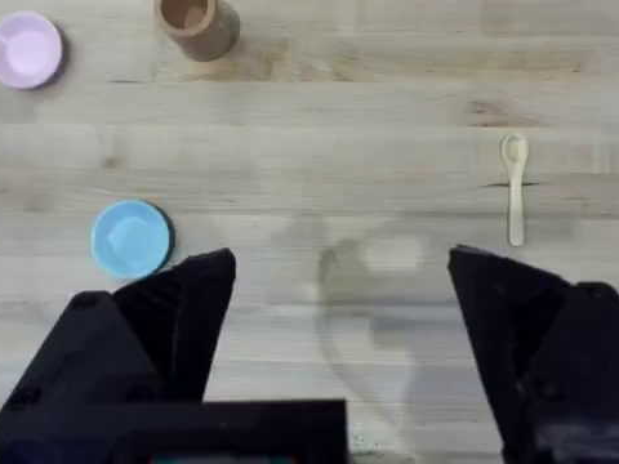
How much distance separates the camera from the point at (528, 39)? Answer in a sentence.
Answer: Looking through the camera, the point at (528, 39) is about 18.0 inches away.
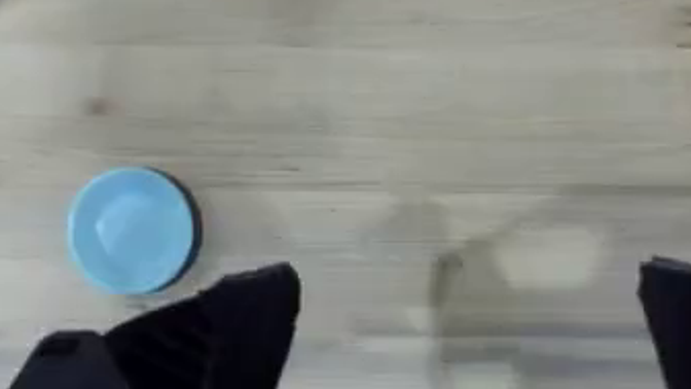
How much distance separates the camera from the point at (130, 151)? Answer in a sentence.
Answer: Looking through the camera, the point at (130, 151) is about 19.9 inches away.
